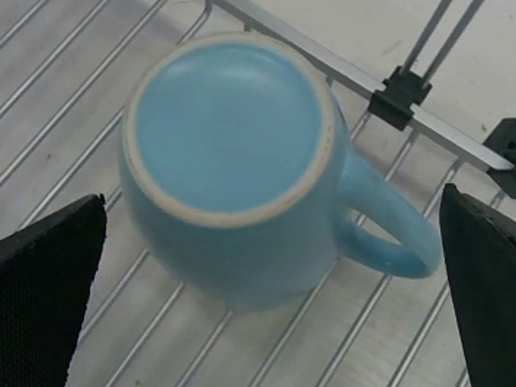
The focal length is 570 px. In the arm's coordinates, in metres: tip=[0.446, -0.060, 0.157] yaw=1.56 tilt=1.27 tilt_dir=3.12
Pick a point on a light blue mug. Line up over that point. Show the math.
Light blue mug: pixel (228, 156)
Spot straight below the gripper: (271, 241)
Gap right in the image ~ -0.011 m
Gap up in the image ~ 0.020 m
Image right, in the arm's axes = (cos(yaw), sin(yaw)) = (cos(1.56), sin(1.56)) = (0.011, 1.000)
Image up, in the arm's axes = (-sin(yaw), cos(yaw)) = (-1.000, 0.011)
Move = gap right * image right + gap up * image up = -0.011 * (0.011, 1.000) + 0.020 * (-1.000, 0.011) = (-0.020, -0.011) m
Target = tip + move = (0.446, -0.060) + (-0.020, -0.011) = (0.426, -0.071) m
Distance to move = sqrt((-0.020)**2 + (-0.011)**2) = 0.023 m
Lined up before the move (within 0.02 m)? 0.023 >= 0.02, so no
